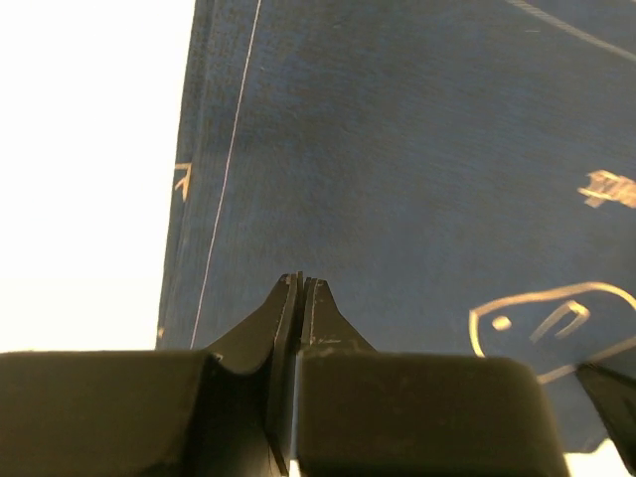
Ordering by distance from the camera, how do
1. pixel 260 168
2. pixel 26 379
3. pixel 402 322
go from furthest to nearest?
pixel 402 322, pixel 260 168, pixel 26 379

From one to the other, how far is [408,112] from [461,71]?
0.094ft

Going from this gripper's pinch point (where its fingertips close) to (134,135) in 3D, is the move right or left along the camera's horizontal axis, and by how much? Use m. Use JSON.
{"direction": "left", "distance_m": 0.072}

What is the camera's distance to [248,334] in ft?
0.295

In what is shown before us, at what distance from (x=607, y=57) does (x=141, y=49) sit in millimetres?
208

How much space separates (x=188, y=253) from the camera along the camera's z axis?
20.1 cm

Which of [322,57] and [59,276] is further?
[59,276]

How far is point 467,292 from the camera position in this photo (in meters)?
0.257

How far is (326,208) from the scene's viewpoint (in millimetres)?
201

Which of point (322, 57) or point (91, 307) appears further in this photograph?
point (91, 307)

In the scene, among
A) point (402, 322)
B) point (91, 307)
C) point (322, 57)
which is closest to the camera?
point (322, 57)

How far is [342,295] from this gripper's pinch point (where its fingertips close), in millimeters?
92

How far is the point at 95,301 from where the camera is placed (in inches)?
8.18

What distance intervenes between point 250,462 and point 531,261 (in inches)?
9.53

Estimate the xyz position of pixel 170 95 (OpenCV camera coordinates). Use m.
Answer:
(-0.060, -0.060, 0.158)

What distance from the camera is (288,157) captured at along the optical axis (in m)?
0.182

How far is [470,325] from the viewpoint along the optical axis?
0.906ft

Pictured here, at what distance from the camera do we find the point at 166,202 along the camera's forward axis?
0.183 meters

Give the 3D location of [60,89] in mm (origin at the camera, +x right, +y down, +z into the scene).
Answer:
(-100, -59, 149)

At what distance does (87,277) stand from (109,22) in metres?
0.122

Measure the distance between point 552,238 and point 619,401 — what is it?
0.173m

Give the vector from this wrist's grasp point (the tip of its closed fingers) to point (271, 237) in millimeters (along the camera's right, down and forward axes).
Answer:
(-18, -19, 55)

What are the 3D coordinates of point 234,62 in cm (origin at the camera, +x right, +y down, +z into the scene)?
(-3.3, -7.2, 15.5)

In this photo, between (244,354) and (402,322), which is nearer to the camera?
(244,354)

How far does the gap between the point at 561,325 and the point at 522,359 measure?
41 millimetres

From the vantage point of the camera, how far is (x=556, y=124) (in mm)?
198

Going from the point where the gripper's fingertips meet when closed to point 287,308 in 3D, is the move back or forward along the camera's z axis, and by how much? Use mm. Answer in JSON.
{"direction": "back", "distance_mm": 40}
